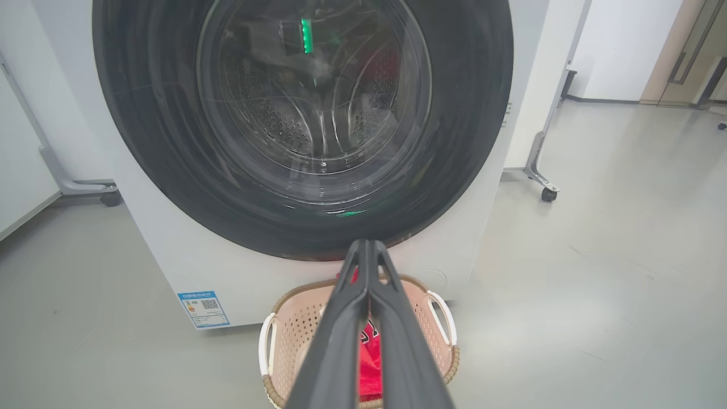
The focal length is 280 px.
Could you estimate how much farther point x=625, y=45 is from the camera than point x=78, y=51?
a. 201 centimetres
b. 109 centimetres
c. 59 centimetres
a.
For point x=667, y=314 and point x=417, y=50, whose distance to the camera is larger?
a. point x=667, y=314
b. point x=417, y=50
a.
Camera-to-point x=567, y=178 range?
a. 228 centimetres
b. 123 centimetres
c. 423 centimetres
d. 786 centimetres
b.
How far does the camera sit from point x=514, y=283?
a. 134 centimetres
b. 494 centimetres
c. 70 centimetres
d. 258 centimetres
c.
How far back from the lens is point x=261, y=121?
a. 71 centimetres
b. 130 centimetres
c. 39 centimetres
c.
